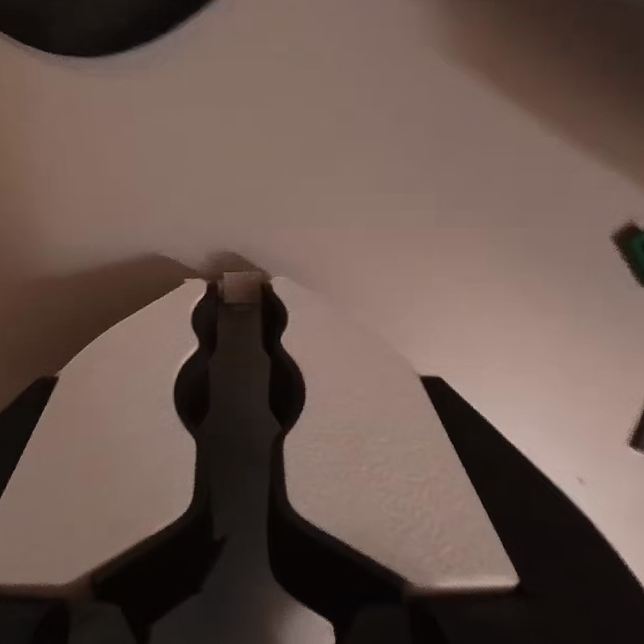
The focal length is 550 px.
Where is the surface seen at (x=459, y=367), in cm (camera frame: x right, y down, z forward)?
(3.6, 1.3, 15.9)

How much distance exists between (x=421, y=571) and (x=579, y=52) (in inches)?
6.08

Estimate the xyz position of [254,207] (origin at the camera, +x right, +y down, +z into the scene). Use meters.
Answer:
(-0.020, -0.031, 0.150)

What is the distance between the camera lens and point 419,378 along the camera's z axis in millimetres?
98

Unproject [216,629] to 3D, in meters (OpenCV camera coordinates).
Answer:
(-0.030, 0.084, 0.147)

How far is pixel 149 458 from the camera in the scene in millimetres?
76

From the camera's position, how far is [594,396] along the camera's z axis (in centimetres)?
16.5

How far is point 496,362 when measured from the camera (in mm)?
161

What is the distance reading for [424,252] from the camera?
158 mm

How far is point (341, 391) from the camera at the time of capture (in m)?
0.094

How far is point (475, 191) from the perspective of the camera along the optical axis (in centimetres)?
16.0

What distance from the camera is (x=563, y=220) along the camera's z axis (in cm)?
16.4

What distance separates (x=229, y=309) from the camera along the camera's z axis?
0.149 m
